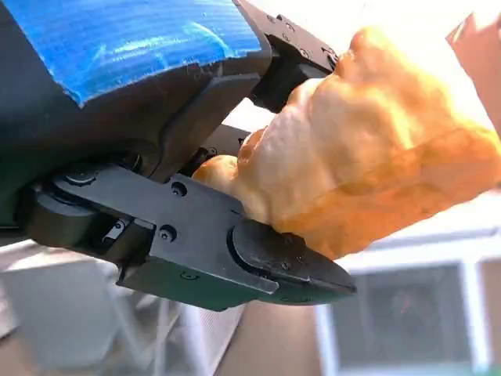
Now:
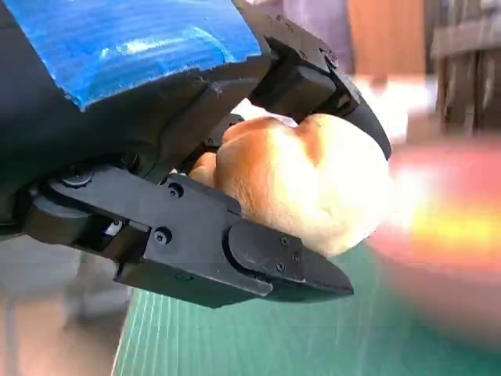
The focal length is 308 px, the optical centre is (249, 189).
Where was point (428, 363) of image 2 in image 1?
out of view
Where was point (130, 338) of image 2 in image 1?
out of view
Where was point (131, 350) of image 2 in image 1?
out of view
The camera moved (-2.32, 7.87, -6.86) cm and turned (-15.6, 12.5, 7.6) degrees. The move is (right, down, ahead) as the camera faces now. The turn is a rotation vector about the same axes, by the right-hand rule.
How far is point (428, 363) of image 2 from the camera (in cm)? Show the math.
In image 1: out of view, so can't triangulate
Depth by eye ≈ 20.0 cm
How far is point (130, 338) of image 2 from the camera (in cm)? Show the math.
In image 1: out of view, so can't triangulate
Depth by eye ≈ 29.6 cm
